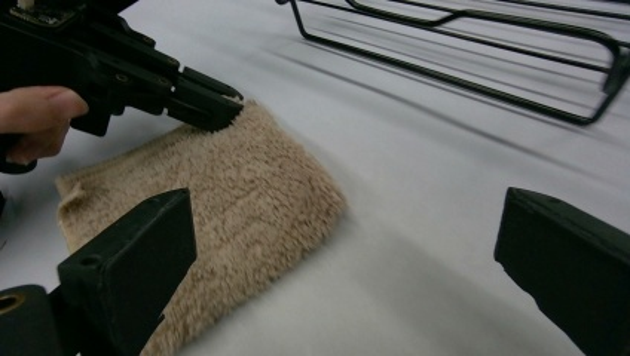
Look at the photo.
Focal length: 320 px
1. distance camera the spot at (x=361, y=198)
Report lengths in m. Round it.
0.16m, roughly.
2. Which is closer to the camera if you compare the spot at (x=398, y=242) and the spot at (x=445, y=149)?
I'd say the spot at (x=398, y=242).
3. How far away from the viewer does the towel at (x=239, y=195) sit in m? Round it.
I'd say 0.16m.
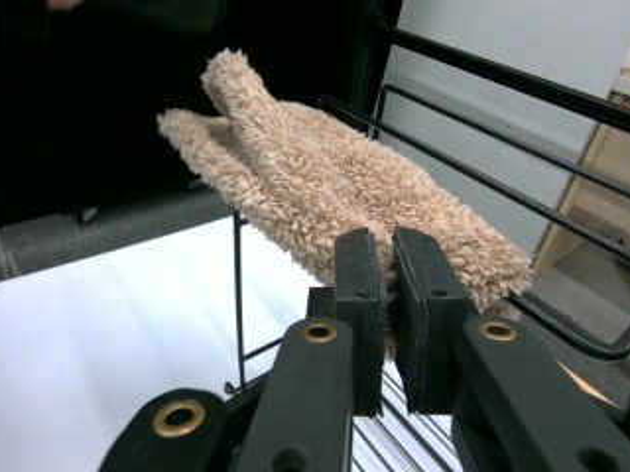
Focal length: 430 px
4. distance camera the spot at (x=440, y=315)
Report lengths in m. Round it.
0.08m, roughly.
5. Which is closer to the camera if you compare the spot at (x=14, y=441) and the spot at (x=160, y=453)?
I'd say the spot at (x=160, y=453).
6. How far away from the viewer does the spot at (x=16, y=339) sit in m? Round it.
I'd say 0.41m.
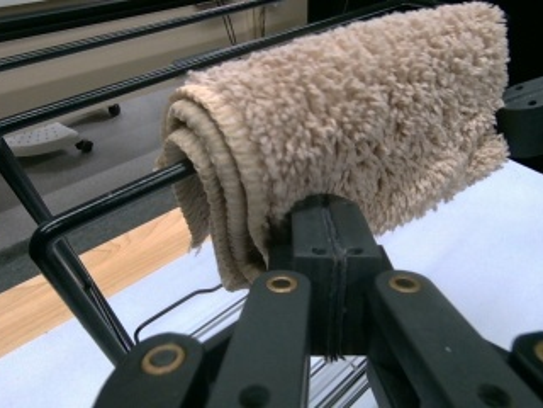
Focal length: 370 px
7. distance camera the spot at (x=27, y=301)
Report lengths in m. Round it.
0.39m, roughly.
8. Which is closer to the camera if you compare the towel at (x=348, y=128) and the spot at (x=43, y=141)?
I'd say the towel at (x=348, y=128).
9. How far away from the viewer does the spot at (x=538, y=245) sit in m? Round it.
I'd say 0.41m.
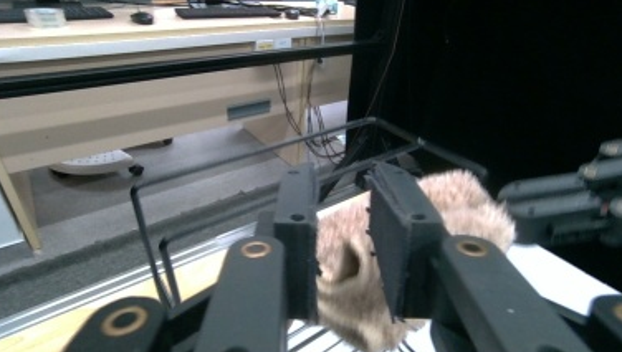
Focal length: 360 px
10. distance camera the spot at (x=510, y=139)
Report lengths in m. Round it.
1.27m, roughly.
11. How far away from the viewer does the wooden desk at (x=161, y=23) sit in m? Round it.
I'd say 1.27m.
